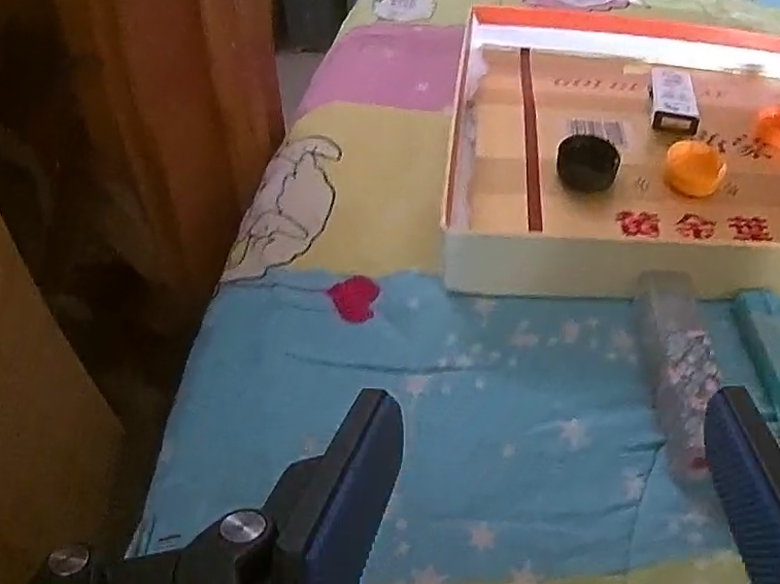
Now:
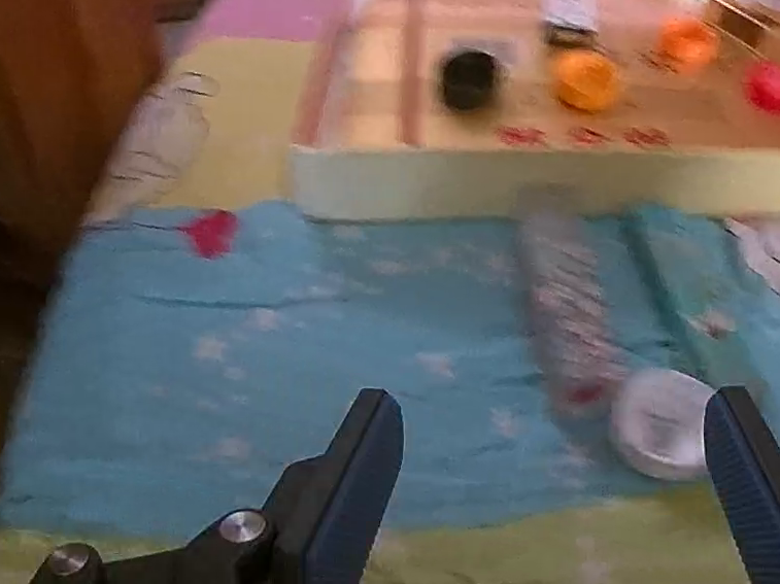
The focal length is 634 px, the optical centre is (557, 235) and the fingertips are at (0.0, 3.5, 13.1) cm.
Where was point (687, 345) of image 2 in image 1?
out of view
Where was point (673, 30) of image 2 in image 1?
[767, 118]
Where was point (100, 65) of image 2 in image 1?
[232, 123]
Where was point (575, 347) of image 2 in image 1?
[695, 420]
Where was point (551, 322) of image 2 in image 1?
[674, 397]
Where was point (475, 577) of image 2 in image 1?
out of view
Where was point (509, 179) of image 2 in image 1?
[630, 263]
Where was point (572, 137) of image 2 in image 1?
[682, 222]
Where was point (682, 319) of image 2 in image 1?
out of view
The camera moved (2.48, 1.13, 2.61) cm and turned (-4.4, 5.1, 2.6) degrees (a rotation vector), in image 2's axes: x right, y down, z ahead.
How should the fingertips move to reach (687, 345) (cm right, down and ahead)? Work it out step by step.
Same point in image 1: out of view, so can't triangulate
Estimated depth ≈ 19.2 cm
Right of the camera = (x - centre x) × depth / focal length = (687 - 557) × 19.2 / 634 = 3.9 cm
Down from the camera = (y - centre y) × depth / focal length = (345 - 235) × 19.2 / 634 = 3.3 cm
Offset = (right, down, depth) - fingertips = (3.9, 3.3, 19.2) - (0.0, 3.5, 13.1) = (3.9, -0.2, 6.1) cm
Would closing now pinch that exact spot? no
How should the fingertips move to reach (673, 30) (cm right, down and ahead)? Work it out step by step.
Same point in image 1: (767, 118)
Lens distortion: too large to triangulate
Estimated depth ≈ 32.7 cm
Right of the camera ≈ 6.3 cm
Down from the camera ≈ -11.1 cm
Offset = (right, down, depth) - fingertips = (6.3, -11.1, 32.7) - (0.0, 3.5, 13.1) = (6.3, -14.6, 19.6) cm
Would closing now pinch that exact spot? no
